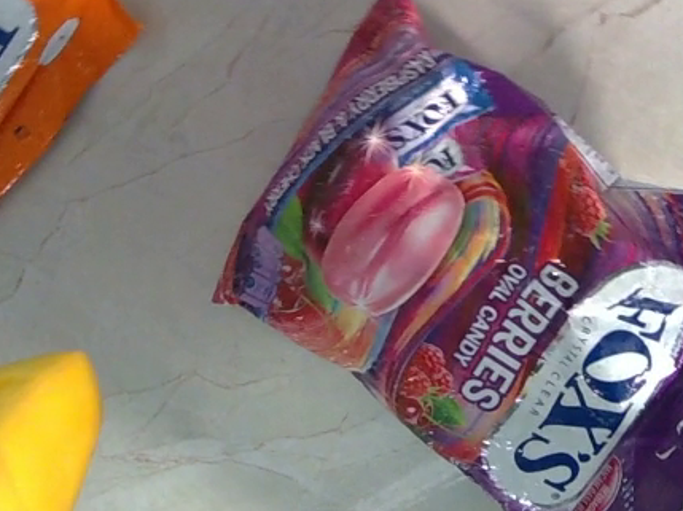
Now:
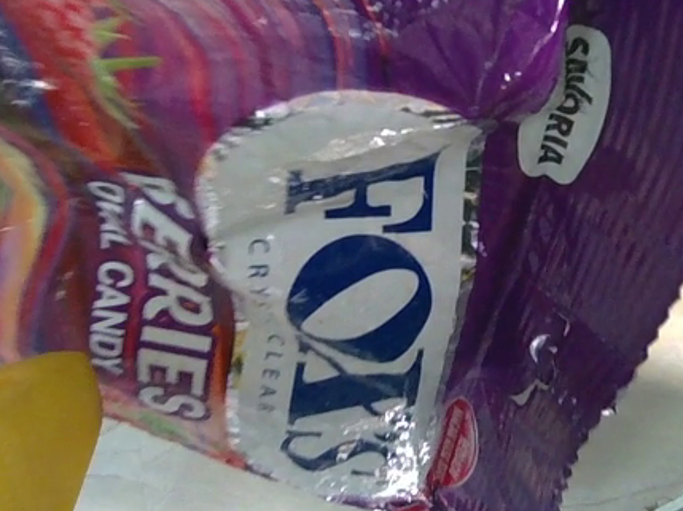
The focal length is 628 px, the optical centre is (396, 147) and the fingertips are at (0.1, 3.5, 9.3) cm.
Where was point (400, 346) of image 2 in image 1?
[625, 396]
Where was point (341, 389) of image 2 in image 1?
[577, 414]
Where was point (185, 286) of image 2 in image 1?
[523, 331]
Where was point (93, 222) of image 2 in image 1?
[492, 283]
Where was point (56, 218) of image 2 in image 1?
[475, 274]
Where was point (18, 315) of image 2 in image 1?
[430, 316]
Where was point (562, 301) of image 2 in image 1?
out of view
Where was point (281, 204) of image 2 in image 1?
[612, 303]
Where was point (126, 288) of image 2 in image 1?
[490, 322]
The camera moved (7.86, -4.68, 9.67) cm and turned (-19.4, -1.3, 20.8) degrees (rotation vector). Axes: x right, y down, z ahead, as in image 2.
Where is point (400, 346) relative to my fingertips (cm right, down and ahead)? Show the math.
Same point in image 1: (625, 396)
Lens distortion: small
Without the rotation = (625, 396) rotated by (19.4, 1.3, -20.8) degrees = (663, 83)
Shift in x = 663 - 400 = 263 px
Pixels from centre = 663 - 396 = 267 px
Depth = (focal length × move right - pixels from centre × move ahead) / shift = (628 × 7.86 - 267 × 9.67) / 263 = (4936.08 - 2581.89) / 263 = 2354.19 / 263 = 9.0 cm
Right of the camera = (x - centre x) × depth / focal length = (400 - 396) × 9.0 / 628 = 0.1 cm
Down from the camera = (y - centre y) × depth / focal length = (346 - 147) × 9.0 / 628 = 2.9 cm
Offset = (right, down, depth) - fingertips = (0.1, 2.9, 9.0) - (0.1, 3.5, 9.3) = (0.0, -0.6, -0.3) cm
Between the fingers? yes
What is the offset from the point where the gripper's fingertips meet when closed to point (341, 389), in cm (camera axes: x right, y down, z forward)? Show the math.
Same point in image 1: (577, 414)
Lens distortion: small
Without the rotation = (577, 414) rotated by (19.4, 1.3, -20.8) degrees = (622, 115)
Shift in x = 622 - 341 = 281 px
Pixels from centre = 622 - 396 = 226 px
Depth = (focal length × move right - pixels from centre × move ahead) / shift = (628 × 7.86 - 226 × 9.67) / 281 = (4936.08 - 2185.42) / 281 = 2750.66 / 281 = 9.8 cm
Right of the camera = (x - centre x) × depth / focal length = (341 - 396) × 9.8 / 628 = -0.9 cm
Down from the camera = (y - centre y) × depth / focal length = (389 - 147) × 9.8 / 628 = 3.8 cm
Offset = (right, down, depth) - fingertips = (-0.9, 3.8, 9.8) - (0.1, 3.5, 9.3) = (-1.0, 0.3, 0.5) cm
Between the fingers? yes
